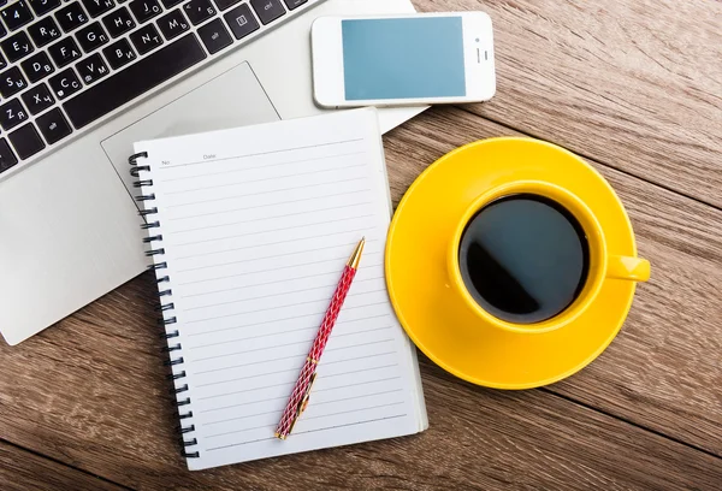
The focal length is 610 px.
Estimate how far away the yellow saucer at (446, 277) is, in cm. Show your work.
Opposite edges: (384, 263), (648, 263)
True size parallel to the image plane ≈ 22.8 cm
Size in pixels = 648 - 384 = 264 px
Distance from the camera = focal length × true size / size in pixels = 610 × 22.8 / 264 = 52.7 cm
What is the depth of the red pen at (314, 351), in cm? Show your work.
Opposite edges: (365, 241), (282, 440)
True size parallel to the image plane ≈ 18.6 cm
Size in pixels = √((365 - 282)² + (440 - 241)²) = 216 px
Distance from the camera = focal length × true size / size in pixels = 610 × 18.6 / 216 = 52.5 cm
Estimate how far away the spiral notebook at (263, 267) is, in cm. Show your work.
Opposite edges: (251, 124), (306, 450)
True size parallel to the image plane ≈ 29.1 cm
Size in pixels = √((306 - 251)² + (450 - 124)²) = 331 px
Distance from the camera = focal length × true size / size in pixels = 610 × 29.1 / 331 = 53.6 cm
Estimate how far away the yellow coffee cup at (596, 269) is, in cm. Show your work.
Opposite edges: (447, 266), (650, 267)
True size parallel to the image plane ≈ 15.0 cm
Size in pixels = √((650 - 447)² + (267 - 266)²) = 203 px
Distance from the camera = focal length × true size / size in pixels = 610 × 15.0 / 203 = 45.1 cm
